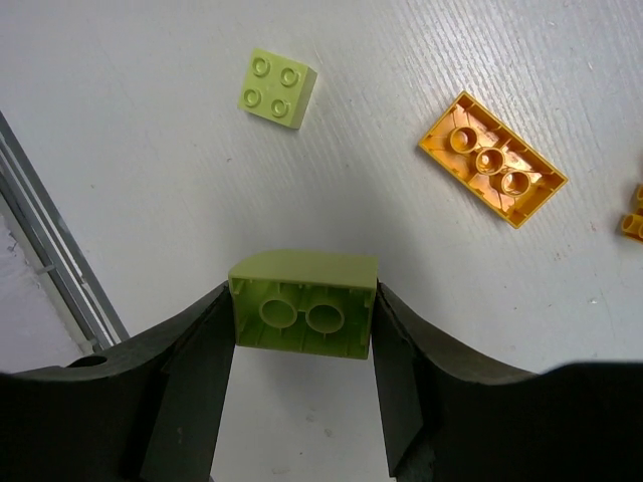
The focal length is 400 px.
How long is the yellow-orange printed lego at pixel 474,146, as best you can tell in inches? 2.5 inches
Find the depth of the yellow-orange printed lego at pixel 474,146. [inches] 7.3 inches
